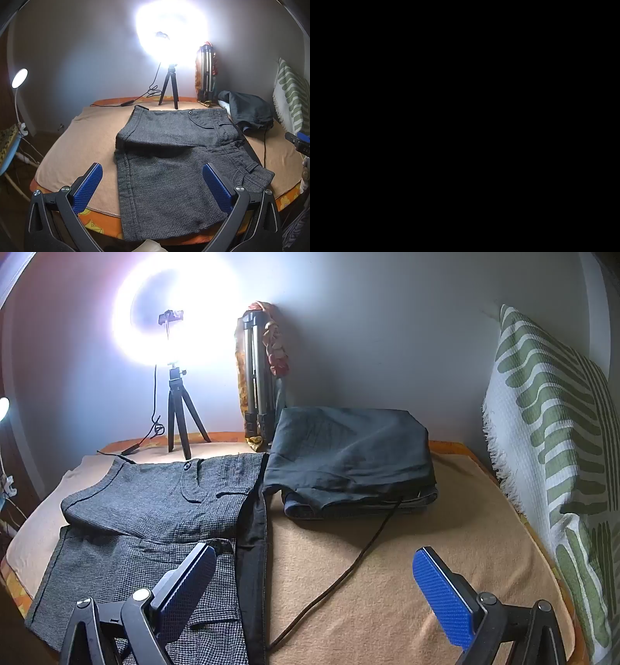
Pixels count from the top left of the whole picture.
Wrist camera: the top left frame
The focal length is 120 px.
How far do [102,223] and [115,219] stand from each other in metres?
0.034

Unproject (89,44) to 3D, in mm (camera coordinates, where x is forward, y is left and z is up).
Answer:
(457, 355, 454)

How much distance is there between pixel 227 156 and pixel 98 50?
2.407ft

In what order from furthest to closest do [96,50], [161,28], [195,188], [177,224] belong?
[96,50], [161,28], [195,188], [177,224]

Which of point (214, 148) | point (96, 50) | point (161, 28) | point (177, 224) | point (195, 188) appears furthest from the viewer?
point (96, 50)

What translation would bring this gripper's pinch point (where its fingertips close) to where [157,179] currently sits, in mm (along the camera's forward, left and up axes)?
(124, -7, -85)

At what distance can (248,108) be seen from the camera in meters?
0.397

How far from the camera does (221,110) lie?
1.407 feet

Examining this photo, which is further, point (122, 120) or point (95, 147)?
point (122, 120)

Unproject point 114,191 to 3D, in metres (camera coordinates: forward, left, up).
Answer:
(0.237, 0.093, -0.146)

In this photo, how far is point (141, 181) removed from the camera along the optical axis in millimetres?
251

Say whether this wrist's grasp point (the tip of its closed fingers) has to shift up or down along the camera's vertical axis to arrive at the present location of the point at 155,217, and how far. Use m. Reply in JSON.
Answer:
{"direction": "down", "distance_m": 0.140}

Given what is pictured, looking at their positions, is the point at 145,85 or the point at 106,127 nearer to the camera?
the point at 106,127

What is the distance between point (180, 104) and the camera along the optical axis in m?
0.545

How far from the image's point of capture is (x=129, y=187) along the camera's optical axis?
0.778 feet

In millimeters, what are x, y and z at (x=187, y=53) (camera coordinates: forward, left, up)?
(480, -157, 356)

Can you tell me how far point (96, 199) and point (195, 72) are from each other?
63.6 centimetres

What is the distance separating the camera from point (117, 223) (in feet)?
0.575

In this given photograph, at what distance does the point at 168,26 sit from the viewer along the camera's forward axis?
396 millimetres

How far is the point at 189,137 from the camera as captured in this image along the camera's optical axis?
0.332m

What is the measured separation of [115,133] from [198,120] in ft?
1.010

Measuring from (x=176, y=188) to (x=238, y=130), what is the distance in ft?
1.022

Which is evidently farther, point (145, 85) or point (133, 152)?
point (145, 85)

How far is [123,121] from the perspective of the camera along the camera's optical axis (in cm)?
45.8

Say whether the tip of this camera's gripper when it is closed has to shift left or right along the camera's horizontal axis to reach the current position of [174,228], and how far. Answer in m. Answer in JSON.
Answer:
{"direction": "right", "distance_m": 0.037}

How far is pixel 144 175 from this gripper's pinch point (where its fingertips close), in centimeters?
15.4

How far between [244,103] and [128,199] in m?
0.567
